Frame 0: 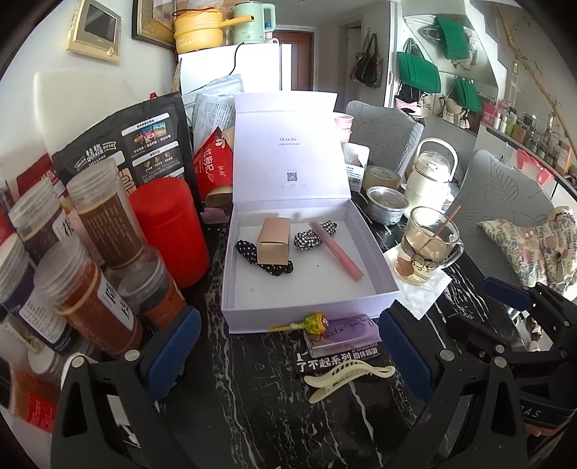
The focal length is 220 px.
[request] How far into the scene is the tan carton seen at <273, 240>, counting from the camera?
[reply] It's 30.9 centimeters away.
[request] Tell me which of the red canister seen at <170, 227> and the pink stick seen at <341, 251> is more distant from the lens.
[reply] The pink stick is deeper.
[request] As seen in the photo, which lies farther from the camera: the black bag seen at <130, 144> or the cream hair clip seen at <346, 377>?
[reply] The black bag is more distant.
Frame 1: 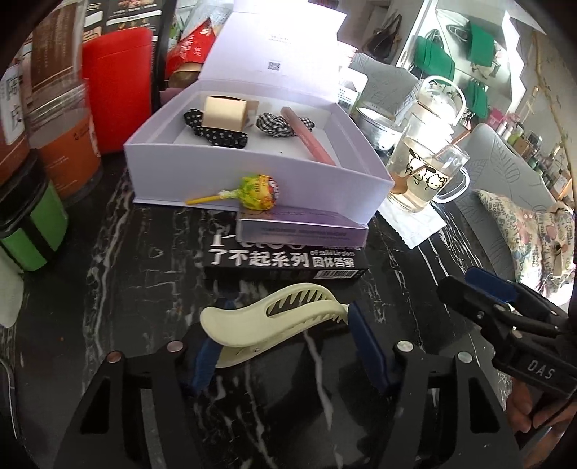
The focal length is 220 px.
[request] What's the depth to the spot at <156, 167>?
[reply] Depth: 13.7 centimeters.
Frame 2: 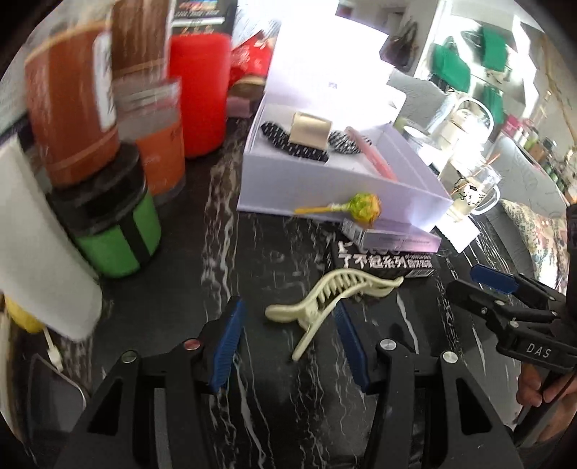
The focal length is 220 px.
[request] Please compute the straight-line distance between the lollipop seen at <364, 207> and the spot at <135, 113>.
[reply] Somewhere around 19.3 centimeters.
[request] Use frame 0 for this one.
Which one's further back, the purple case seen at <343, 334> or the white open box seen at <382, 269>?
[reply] The farther one is the white open box.
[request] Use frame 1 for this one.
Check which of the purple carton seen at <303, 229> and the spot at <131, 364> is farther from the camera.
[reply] The purple carton seen at <303, 229> is deeper.
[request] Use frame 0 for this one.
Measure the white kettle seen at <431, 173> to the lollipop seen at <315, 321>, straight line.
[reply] Estimated: 36.2 centimeters.
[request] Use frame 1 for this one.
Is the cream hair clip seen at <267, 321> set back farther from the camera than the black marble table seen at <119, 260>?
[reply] No.
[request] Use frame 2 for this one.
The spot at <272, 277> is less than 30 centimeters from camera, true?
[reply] Yes.
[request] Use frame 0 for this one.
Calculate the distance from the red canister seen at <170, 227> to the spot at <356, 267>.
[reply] Around 27.2 centimeters, point to point.
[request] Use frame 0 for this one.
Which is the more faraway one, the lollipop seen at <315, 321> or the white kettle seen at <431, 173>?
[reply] It's the white kettle.
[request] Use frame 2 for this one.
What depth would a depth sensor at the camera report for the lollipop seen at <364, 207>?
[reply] Maybe 17.0 centimeters.
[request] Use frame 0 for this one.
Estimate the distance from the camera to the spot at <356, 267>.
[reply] Its depth is about 33.1 centimeters.
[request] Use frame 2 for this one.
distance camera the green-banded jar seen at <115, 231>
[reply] 10.5 centimeters.
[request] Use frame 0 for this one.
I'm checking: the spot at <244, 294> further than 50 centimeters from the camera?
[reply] No.
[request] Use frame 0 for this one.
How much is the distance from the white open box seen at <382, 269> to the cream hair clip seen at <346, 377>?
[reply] Looks like 16.0 centimeters.
